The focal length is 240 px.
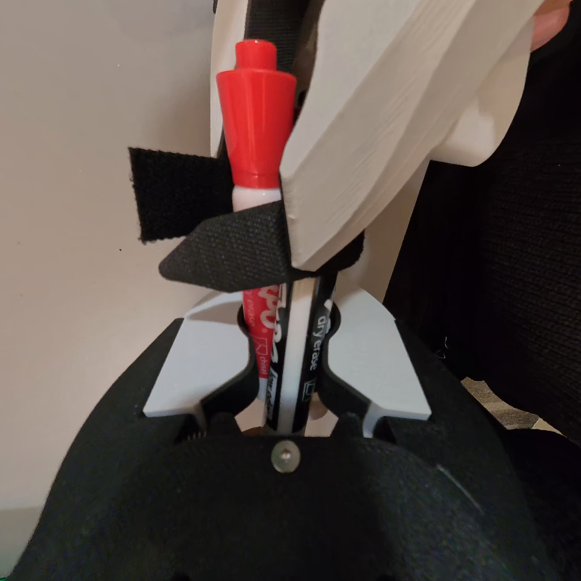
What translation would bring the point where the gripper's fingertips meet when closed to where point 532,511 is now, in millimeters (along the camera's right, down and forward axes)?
(179, 171, 34)

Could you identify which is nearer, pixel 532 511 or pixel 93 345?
pixel 93 345

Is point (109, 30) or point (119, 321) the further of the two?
point (119, 321)

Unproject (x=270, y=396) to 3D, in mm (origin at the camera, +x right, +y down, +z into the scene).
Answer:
(-7, 39, 88)

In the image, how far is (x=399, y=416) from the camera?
6.2cm

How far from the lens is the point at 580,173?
0.15 m

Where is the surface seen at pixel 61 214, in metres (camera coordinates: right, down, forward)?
(-0.109, -0.036, 0.116)

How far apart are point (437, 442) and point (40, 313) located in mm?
185

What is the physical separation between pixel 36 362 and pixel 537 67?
412 mm

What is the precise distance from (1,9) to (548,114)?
0.30 m

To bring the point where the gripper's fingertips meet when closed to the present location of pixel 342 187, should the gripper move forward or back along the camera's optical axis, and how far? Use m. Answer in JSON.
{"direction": "back", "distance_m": 0.101}

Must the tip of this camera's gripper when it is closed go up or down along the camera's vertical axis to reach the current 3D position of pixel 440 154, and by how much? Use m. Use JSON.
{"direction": "up", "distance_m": 0.024}

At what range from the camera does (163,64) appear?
10.4 centimetres

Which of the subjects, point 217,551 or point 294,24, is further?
point 294,24

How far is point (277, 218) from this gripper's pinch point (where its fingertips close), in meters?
0.09

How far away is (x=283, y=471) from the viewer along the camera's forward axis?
49 mm

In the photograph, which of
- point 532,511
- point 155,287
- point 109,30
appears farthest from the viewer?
point 532,511

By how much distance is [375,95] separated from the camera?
3.5 centimetres

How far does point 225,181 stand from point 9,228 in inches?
4.80

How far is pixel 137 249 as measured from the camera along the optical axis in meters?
0.13

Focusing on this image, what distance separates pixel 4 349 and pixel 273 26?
0.20 m

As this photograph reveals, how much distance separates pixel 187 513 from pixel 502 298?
0.23m

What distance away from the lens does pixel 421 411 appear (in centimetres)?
6.2

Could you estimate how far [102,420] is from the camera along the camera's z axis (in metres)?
0.06

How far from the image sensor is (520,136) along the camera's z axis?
0.609 feet

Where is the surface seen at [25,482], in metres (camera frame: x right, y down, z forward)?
(-0.185, 0.134, 0.170)

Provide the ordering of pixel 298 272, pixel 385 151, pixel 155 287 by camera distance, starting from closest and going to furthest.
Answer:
1. pixel 385 151
2. pixel 298 272
3. pixel 155 287
